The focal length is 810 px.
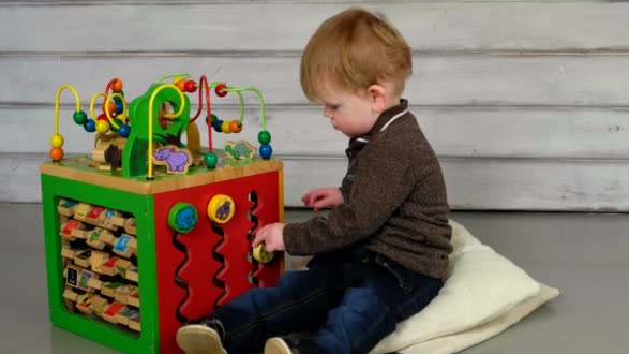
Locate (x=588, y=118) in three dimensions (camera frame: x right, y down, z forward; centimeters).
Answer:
(80, -17, 238)

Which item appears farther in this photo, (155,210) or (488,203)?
(488,203)

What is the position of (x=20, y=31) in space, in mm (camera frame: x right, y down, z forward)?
(-887, -439, 2447)

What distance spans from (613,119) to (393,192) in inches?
48.9

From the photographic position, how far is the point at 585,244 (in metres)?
2.13

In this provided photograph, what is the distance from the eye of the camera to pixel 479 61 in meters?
2.36

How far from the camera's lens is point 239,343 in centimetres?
133

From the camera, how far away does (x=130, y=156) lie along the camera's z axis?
4.44 ft

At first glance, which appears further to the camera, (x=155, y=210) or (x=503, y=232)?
(x=503, y=232)

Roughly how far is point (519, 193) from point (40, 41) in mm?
1520

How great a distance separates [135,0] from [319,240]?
129 centimetres

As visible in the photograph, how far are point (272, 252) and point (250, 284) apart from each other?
7 cm

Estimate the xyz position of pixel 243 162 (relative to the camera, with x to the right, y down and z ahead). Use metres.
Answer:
(-0.13, -0.03, 1.50)

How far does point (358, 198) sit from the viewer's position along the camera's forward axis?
141cm

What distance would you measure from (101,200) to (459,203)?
135 centimetres

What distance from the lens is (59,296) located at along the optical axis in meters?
1.53

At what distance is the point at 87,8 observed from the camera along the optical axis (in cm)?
243

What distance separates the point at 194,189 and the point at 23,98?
134cm

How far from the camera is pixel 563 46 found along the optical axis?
2.35 m

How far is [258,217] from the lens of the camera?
1524 mm
